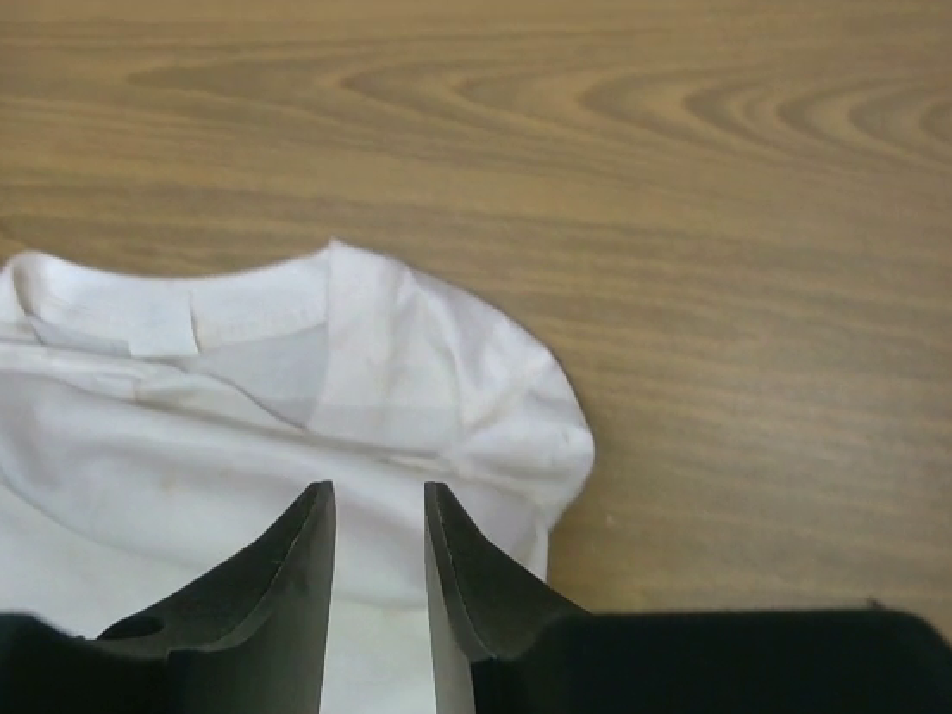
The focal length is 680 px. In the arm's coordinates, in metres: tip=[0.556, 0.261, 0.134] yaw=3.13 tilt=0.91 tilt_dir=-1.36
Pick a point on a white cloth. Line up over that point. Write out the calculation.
White cloth: pixel (137, 421)
Where the gripper would land: (461, 466)
Offset right in the picture ≈ -0.115 m
Offset up in the picture ≈ 0.017 m
Picture right, in the arm's axes = (cos(yaw), sin(yaw)) = (cos(3.13), sin(3.13)) = (-1.000, 0.012)
Picture up, in the arm's axes = (-sin(yaw), cos(yaw)) = (-0.012, -1.000)
Move = offset right × picture right + offset up × picture up = -0.115 × (-1.000, 0.012) + 0.017 × (-0.012, -1.000) = (0.115, -0.018) m
New position = tip + move = (0.556, 0.261) + (0.115, -0.018) = (0.671, 0.243) m
Length of the move = √(0.115² + (-0.018)²) = 0.116 m
Lined up already (within 0.02 m)? 0.116 ≥ 0.02, so no
